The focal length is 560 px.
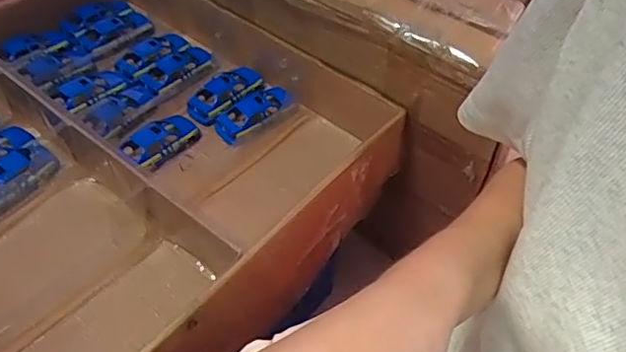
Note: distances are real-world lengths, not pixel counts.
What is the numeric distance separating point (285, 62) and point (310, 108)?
8.0 cm

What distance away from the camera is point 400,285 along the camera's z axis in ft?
0.70

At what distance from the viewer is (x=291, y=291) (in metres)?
0.71

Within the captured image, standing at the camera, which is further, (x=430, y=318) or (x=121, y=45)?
(x=121, y=45)

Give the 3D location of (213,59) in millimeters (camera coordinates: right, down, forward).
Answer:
(-155, -181, 856)

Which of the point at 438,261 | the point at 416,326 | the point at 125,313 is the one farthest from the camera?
the point at 125,313

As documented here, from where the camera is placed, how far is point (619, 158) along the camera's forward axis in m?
0.24

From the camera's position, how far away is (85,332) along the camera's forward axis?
0.59 metres

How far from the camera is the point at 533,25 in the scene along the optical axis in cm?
29.6

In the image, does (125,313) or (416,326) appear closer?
(416,326)

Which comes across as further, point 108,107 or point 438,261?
point 108,107

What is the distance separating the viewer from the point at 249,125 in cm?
78.9

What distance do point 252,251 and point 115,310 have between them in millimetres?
168

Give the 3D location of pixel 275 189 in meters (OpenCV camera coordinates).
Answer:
(-0.050, 0.018, 0.734)

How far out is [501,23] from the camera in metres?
0.67

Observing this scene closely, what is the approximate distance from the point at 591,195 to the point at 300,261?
1.518 ft

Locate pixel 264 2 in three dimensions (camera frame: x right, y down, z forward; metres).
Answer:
(-0.066, -0.237, 0.755)

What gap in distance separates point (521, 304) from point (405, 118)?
1.608 feet

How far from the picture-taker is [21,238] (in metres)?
0.66

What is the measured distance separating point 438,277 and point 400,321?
3.5cm

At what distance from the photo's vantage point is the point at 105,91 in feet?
2.67

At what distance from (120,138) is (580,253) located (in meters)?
0.64

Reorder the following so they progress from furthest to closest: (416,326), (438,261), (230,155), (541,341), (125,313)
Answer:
(230,155) → (125,313) → (541,341) → (438,261) → (416,326)
